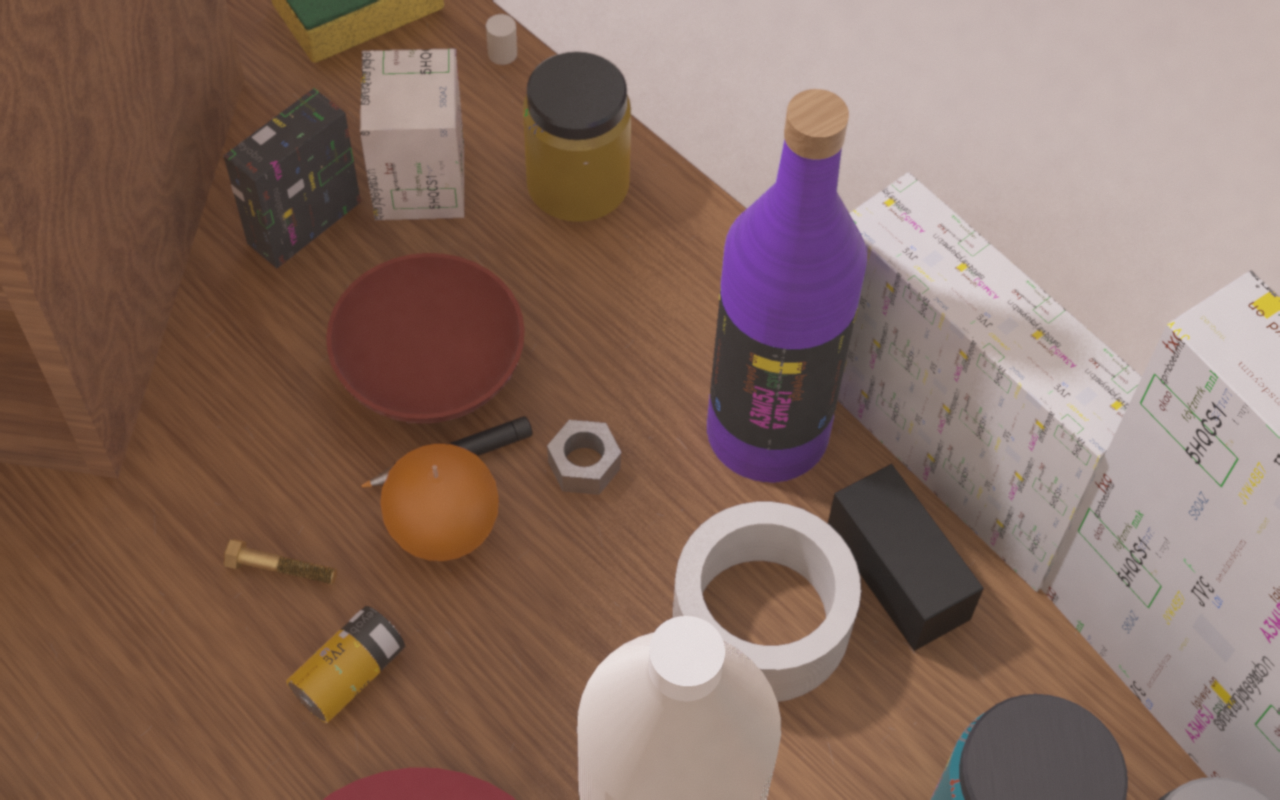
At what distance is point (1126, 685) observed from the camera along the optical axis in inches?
42.24

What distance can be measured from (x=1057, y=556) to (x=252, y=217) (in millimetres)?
535

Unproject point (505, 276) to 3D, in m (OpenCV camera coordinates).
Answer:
(-0.087, -0.080, 1.211)

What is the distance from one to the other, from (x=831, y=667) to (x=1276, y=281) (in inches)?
45.62

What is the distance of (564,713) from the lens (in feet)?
3.468

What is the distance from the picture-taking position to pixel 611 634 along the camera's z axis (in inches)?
42.62

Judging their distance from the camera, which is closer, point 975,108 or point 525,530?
point 525,530

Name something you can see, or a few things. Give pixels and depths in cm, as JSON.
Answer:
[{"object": "cap", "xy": [501, 39], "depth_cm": 128.1}, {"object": "box", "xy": [294, 177], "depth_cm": 116.1}]

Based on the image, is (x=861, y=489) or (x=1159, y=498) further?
(x=861, y=489)

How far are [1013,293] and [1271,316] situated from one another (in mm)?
177

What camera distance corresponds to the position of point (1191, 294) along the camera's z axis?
201.3 cm

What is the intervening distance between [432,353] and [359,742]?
25.7cm

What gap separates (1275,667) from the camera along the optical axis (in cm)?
92.9

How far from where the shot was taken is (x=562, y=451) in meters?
1.121

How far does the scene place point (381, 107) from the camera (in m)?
1.161

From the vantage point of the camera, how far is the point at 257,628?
1.080 m

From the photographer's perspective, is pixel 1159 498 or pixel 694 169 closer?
pixel 1159 498

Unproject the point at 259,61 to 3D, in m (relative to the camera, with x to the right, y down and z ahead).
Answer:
(-0.264, -0.235, 1.300)
